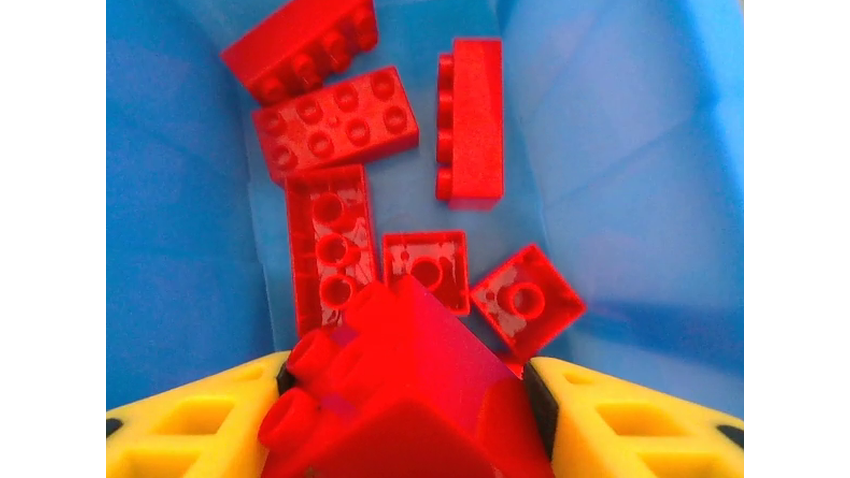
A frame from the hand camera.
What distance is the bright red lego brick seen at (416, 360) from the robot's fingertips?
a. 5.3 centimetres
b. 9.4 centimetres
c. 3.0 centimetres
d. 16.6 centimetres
c

